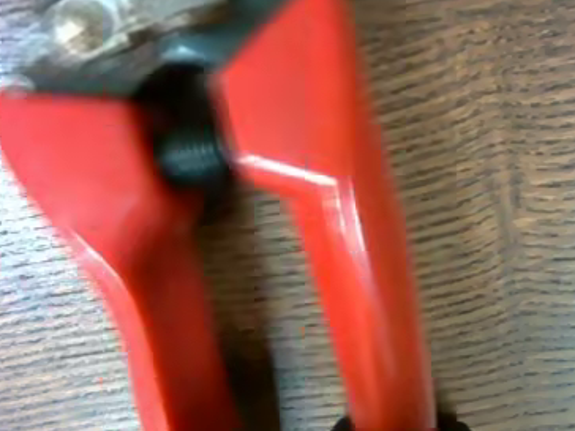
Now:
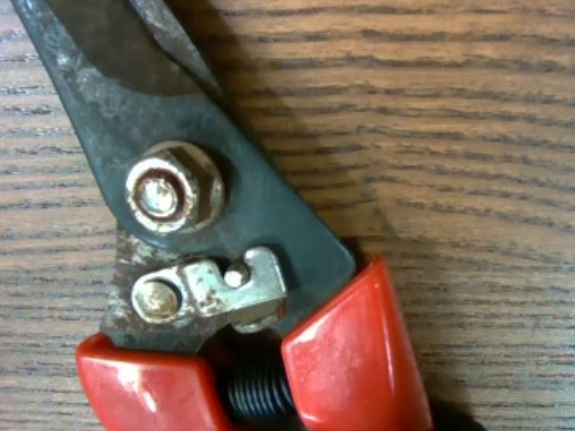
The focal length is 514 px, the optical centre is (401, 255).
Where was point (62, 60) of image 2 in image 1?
out of view
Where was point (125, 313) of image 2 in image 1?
moved
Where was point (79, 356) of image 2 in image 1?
moved
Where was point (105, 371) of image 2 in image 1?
moved
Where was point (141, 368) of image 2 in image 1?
moved
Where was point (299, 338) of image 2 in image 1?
moved
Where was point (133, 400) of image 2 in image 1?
moved
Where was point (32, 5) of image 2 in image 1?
out of view
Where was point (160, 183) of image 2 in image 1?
out of view
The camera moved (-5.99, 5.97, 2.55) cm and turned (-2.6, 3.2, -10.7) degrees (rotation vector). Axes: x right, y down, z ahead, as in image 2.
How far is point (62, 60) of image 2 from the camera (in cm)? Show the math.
Match in image 1: out of view, so can't triangulate
Depth by eye: about 6.9 cm
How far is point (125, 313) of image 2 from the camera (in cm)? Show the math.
Match in image 1: it moved, so can't triangulate
Depth by eye: about 8.0 cm
